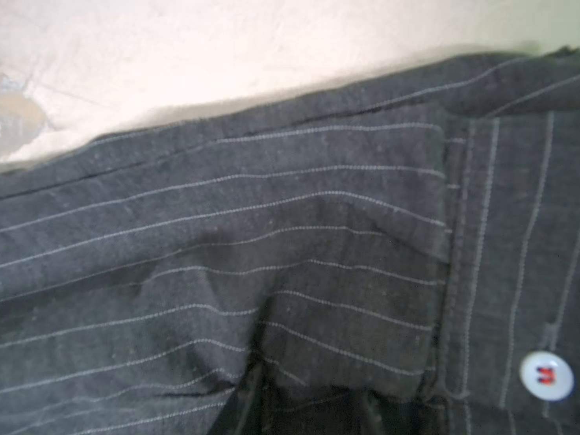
Query: The fabric at 336,188: which way does the white button have to move to get there, right or left?
Result: left
Query: Which way in the image, up or down, should the robot move the white button to put it at the fabric at 336,188?
Result: up
